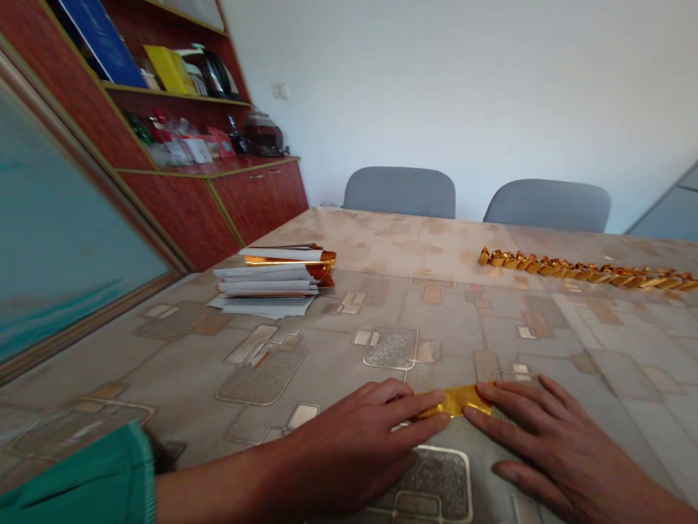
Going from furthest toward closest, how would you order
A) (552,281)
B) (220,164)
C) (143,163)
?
(220,164)
(143,163)
(552,281)

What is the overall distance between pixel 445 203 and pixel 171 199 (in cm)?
126.5

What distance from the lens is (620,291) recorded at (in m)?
0.34

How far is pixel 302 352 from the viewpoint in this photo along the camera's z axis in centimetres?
32.3

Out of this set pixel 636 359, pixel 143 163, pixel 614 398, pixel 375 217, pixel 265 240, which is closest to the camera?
pixel 614 398

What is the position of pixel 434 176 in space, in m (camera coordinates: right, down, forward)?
(0.309, -0.416, 0.777)

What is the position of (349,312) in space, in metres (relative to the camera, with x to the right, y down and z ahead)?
(0.005, 0.104, 0.374)

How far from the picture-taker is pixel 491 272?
43.6 cm

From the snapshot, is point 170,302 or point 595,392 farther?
point 170,302

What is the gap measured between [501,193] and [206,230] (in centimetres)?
145.4

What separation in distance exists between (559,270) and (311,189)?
184.6 cm

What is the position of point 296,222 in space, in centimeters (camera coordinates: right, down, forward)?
(-13.6, -14.8, 70.2)

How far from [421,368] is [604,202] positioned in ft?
2.97

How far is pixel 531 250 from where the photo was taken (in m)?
0.50

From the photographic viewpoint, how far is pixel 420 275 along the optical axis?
445 mm

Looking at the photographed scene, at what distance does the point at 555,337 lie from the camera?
280mm

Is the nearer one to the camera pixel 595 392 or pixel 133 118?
pixel 595 392

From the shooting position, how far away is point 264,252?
43.4 centimetres

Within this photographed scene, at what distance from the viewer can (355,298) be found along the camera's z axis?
0.40 m

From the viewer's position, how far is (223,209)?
1.27 meters

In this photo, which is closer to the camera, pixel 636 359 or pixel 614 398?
pixel 614 398

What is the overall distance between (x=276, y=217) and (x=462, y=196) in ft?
4.18

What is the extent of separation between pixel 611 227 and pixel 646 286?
4.864ft
